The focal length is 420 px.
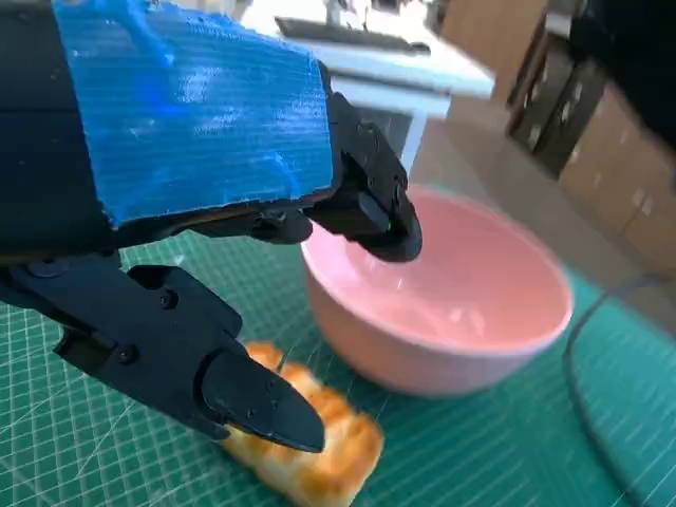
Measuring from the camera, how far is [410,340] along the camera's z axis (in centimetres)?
21.3

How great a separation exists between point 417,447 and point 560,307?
0.130m

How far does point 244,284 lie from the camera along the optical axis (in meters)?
0.362

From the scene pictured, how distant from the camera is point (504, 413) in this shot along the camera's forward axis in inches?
11.69

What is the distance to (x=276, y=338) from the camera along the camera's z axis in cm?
31.8

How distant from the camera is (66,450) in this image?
0.226 metres

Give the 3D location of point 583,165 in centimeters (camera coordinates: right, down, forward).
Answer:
(140.3, -51.7, 233.5)

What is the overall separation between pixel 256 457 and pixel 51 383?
0.144 m

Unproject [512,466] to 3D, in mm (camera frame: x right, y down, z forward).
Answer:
(113, 135, 264)

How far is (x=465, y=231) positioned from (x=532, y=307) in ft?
0.311

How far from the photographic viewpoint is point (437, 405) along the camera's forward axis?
29.3 centimetres

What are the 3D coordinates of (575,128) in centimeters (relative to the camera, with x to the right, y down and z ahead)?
(140.0, -75.1, 241.1)

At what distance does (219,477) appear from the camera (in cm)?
22.8

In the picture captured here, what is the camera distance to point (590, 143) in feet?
7.512

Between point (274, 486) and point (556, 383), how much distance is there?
0.777 ft

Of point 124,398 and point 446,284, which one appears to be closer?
point 124,398

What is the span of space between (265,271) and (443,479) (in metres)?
0.221

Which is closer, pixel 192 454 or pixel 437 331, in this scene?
pixel 192 454

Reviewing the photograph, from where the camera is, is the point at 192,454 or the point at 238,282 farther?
the point at 238,282

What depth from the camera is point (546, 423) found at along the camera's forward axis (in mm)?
296

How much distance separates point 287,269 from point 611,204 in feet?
7.692
